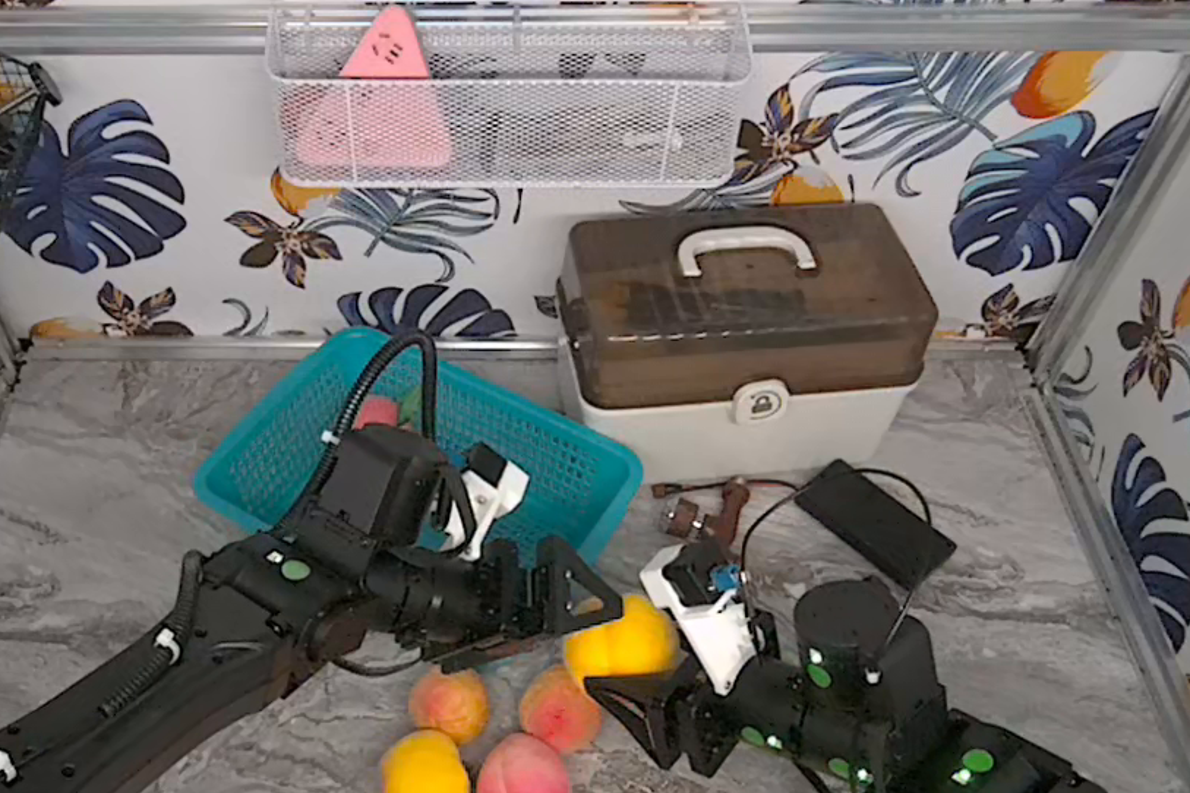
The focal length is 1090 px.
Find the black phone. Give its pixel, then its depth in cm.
(906, 549), 106.0 cm
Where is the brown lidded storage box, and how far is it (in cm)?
(700, 338), 95.0 cm
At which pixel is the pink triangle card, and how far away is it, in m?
(369, 135), 0.904 m
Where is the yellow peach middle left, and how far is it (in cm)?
(428, 789), 85.8 cm
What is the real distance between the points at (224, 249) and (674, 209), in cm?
48.1
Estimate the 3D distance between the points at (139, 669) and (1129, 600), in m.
0.982
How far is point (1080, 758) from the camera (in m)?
0.947
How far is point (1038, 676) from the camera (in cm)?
98.7
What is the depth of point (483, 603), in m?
0.703
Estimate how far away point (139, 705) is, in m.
0.509
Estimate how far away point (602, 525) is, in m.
0.961
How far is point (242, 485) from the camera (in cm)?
103.8
